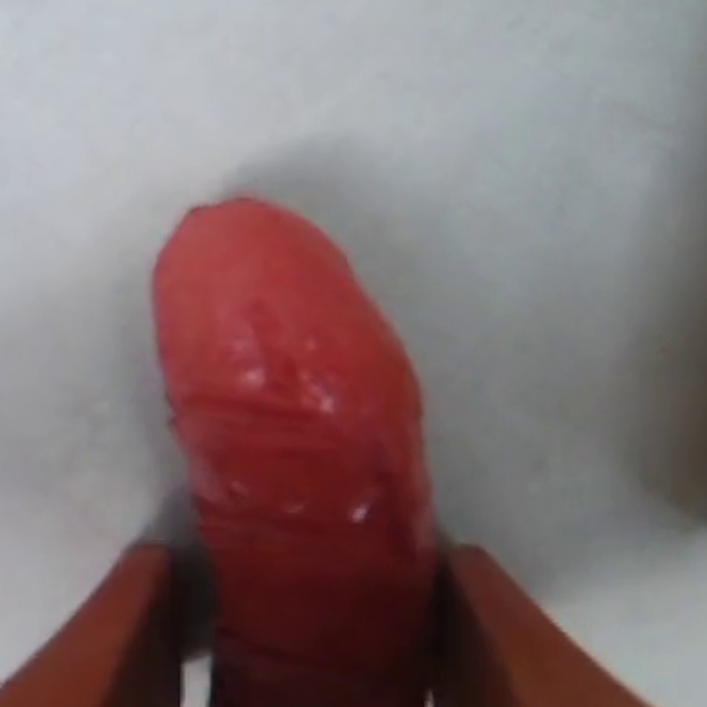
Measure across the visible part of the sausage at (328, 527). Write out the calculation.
Physical size ≈ 2.6 cm
Edges: (200, 537), (432, 519)
Size in pixels = √((432 - 200)² + (537 - 519)²) = 233 px
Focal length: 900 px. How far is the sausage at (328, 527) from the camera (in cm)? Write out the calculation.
Distance = focal length · physical size / size in pixels = 900 · 2.6 / 233 = 10.0 cm
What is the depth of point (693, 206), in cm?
10.9
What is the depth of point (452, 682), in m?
0.104
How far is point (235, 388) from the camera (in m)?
0.091
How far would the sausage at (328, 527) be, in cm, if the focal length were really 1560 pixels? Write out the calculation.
Distance = focal length · physical size / size in pixels = 1560 · 2.6 / 233 = 17.4 cm
